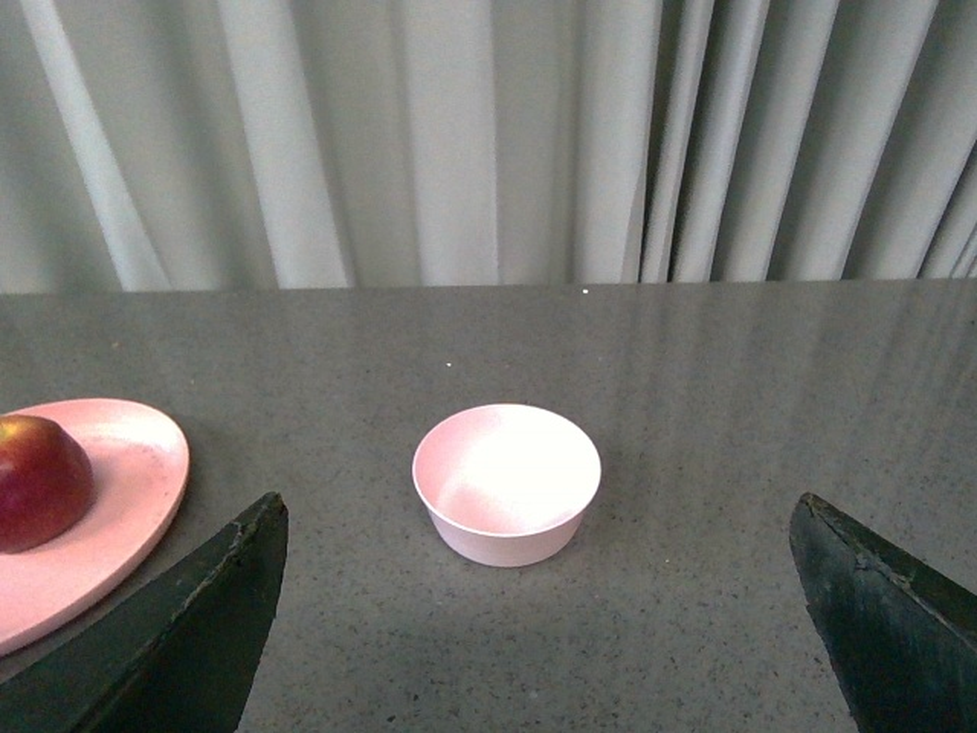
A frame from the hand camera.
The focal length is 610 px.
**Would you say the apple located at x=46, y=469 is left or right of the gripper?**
left

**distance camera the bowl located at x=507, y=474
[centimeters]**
about 45.1 centimeters

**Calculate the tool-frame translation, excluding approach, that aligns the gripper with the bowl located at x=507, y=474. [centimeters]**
right by 0.5 centimeters / down by 22.1 centimeters

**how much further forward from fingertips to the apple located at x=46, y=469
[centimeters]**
about 22.3 centimeters

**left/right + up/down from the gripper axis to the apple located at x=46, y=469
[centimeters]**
left by 28.9 centimeters / down by 17.4 centimeters

